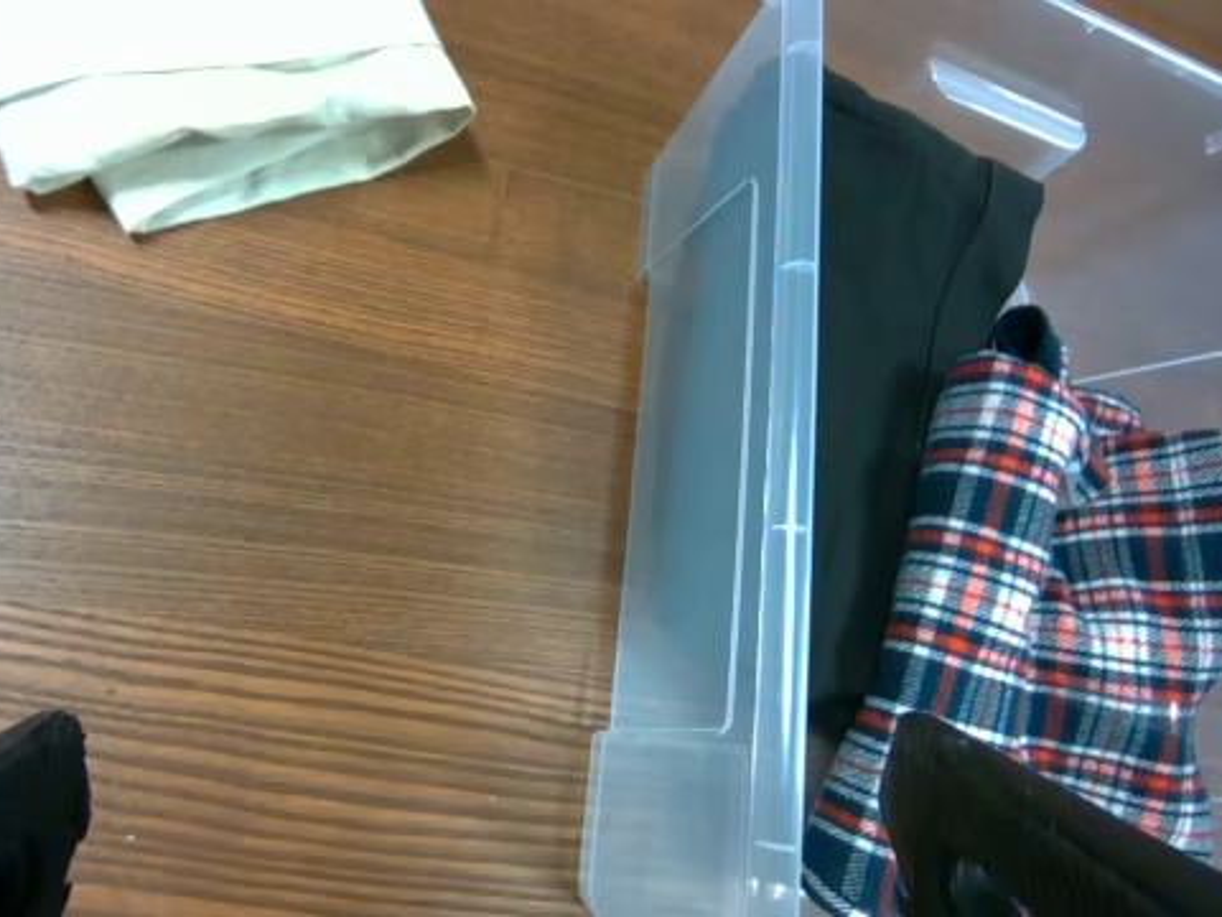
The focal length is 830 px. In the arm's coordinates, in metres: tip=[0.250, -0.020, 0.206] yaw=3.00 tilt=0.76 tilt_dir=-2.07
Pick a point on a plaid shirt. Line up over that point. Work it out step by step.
Plaid shirt: at (1052, 587)
Going straight down, the gripper lands at: (301, 691)
Error right in the image ≈ 0.300 m
Error up in the image ≈ 0.042 m
Image right, in the arm's axes = (cos(yaw), sin(yaw)) = (cos(3.00), sin(3.00)) = (-0.990, 0.141)
Image up, in the arm's axes = (-sin(yaw), cos(yaw)) = (-0.141, -0.990)
Move = error right × image right + error up × image up = 0.300 × (-0.990, 0.141) + 0.042 × (-0.141, -0.990) = (-0.303, 0.001) m
New position = tip + move = (0.250, -0.020) + (-0.303, 0.001) = (-0.053, -0.019) m
Length of the move = √((-0.303)² + 0.001²) = 0.303 m
Lined up before moving (within 0.02 m)? 0.303 ≥ 0.02, so no
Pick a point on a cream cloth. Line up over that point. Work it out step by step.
Cream cloth: at (197, 92)
Going straight down, the gripper lands at: (301, 691)
Error right in the image ≈ -0.053 m
Error up in the image ≈ 0.208 m
Image right, in the arm's axes = (cos(yaw), sin(yaw)) = (cos(3.00), sin(3.00)) = (-0.990, 0.141)
Image up, in the arm's axes = (-sin(yaw), cos(yaw)) = (-0.141, -0.990)
Move = error right × image right + error up × image up = -0.053 × (-0.990, 0.141) + 0.208 × (-0.141, -0.990) = (0.023, -0.213) m
New position = tip + move = (0.250, -0.020) + (0.023, -0.213) = (0.273, -0.233) m
Length of the move = √(0.023² + (-0.213)²) = 0.214 m
Lined up before moving (within 0.02 m)? 0.214 ≥ 0.02, so no
